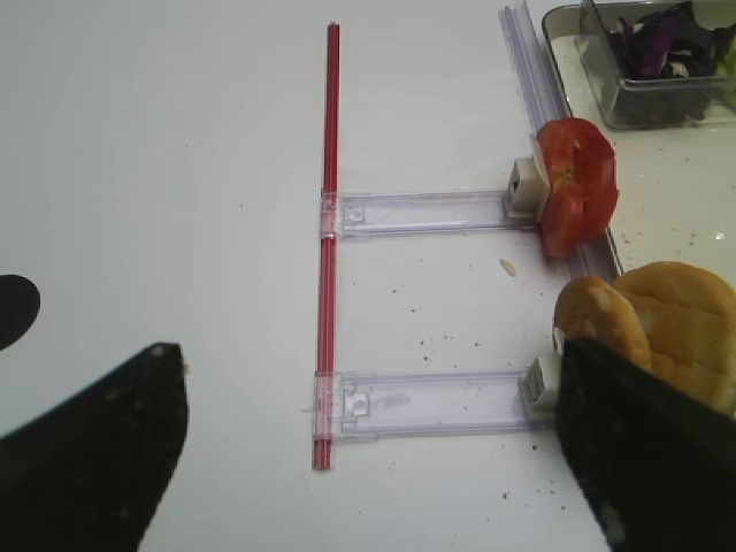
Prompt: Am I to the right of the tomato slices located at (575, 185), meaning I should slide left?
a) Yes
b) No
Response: b

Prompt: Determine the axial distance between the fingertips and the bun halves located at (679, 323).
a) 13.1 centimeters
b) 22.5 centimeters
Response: a

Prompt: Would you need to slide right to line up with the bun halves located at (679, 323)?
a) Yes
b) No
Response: a

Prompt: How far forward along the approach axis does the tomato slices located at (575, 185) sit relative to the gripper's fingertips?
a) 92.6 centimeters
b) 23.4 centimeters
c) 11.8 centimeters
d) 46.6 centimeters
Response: b

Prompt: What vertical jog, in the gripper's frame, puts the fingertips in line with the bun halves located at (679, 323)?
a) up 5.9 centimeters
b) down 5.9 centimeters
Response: b

